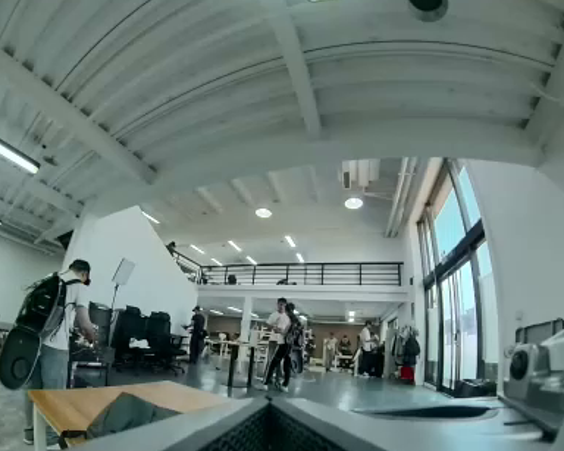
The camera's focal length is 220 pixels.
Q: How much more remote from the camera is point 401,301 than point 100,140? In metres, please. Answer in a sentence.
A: Point 401,301 sits 3.77 m further back.
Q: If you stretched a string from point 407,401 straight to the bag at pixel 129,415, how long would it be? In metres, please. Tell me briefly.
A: 4.03 m
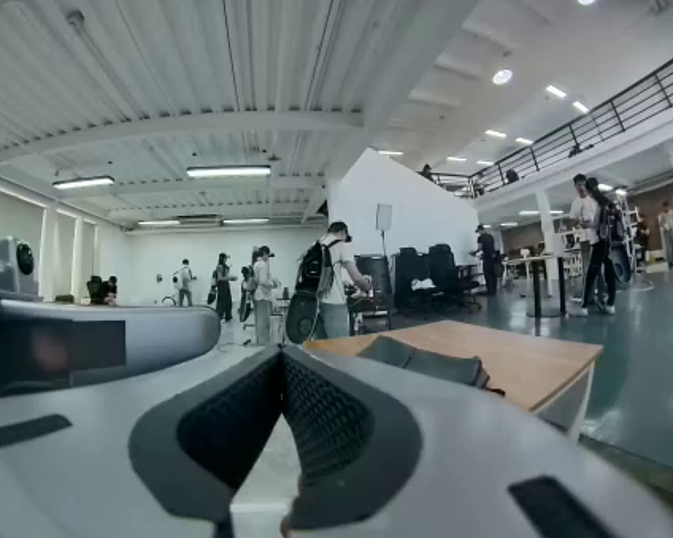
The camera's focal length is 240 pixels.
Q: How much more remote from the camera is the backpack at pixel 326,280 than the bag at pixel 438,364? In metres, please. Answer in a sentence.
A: The backpack at pixel 326,280 sits 1.23 m further back.
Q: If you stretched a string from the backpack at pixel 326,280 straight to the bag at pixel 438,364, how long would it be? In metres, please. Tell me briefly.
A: 1.33 m
